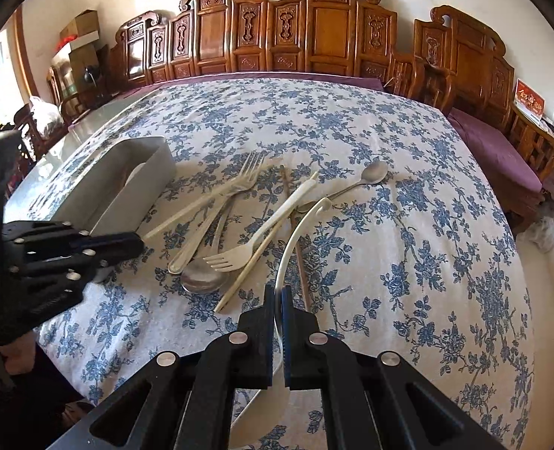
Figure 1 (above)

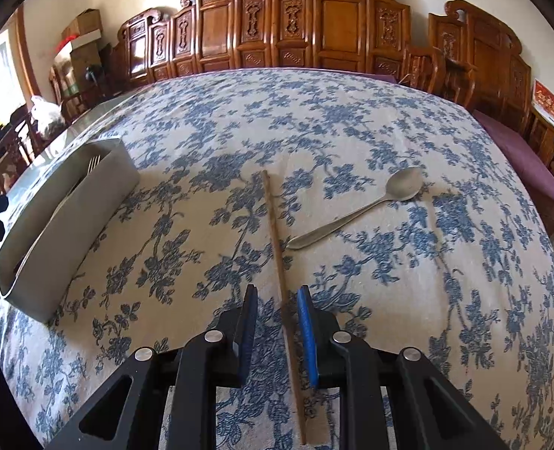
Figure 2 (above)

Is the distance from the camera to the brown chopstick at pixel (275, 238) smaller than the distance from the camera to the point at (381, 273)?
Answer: No.
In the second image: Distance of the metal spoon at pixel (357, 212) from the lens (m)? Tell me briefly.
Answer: About 0.174 metres from the camera.
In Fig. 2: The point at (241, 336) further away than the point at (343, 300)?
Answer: No.
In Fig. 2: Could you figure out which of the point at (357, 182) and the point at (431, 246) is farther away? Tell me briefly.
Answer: The farther one is the point at (357, 182).
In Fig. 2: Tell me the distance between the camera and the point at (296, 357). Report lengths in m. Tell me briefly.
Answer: Approximately 0.110 metres.
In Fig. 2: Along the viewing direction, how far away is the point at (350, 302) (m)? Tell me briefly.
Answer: Estimated at 0.128 metres.
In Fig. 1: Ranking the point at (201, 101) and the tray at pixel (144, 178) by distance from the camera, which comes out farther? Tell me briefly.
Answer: The point at (201, 101) is more distant.
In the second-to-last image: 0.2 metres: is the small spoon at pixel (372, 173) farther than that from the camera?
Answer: Yes.
